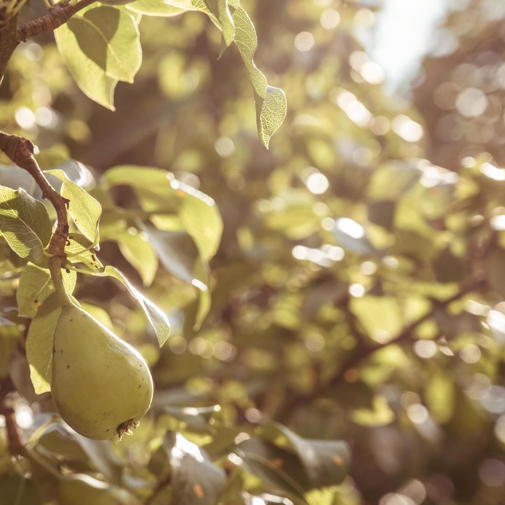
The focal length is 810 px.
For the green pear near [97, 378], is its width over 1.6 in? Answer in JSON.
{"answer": true}
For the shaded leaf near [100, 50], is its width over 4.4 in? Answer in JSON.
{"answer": false}
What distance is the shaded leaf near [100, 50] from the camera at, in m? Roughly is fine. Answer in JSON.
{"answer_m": 0.54}
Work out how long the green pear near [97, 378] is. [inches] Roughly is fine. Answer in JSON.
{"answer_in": 3}
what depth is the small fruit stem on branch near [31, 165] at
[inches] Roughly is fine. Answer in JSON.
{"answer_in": 19}
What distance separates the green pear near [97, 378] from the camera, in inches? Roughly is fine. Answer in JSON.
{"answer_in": 17}
